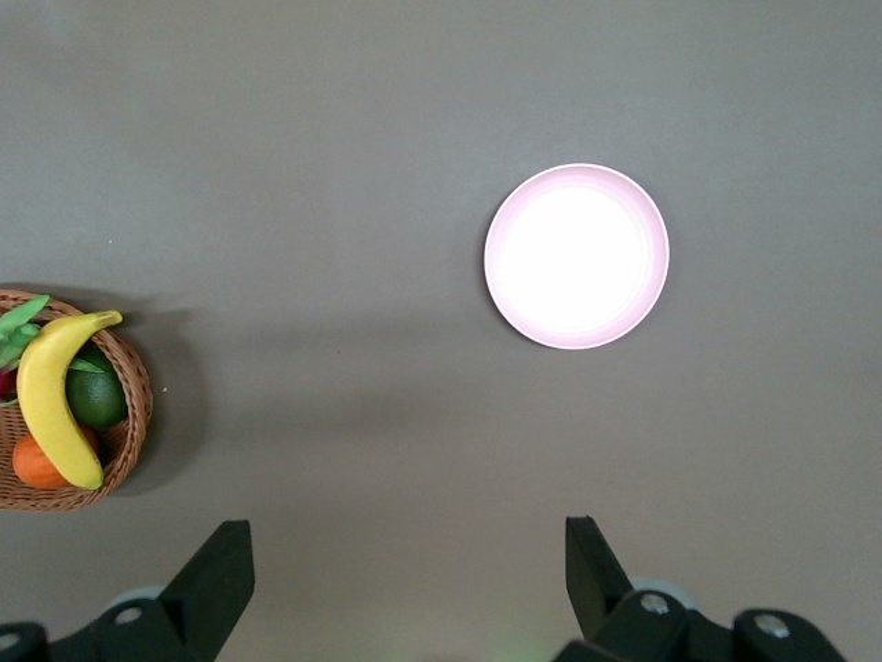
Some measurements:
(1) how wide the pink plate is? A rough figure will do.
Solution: 19 cm
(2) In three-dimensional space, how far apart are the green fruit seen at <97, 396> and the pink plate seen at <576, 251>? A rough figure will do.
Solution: 53 cm
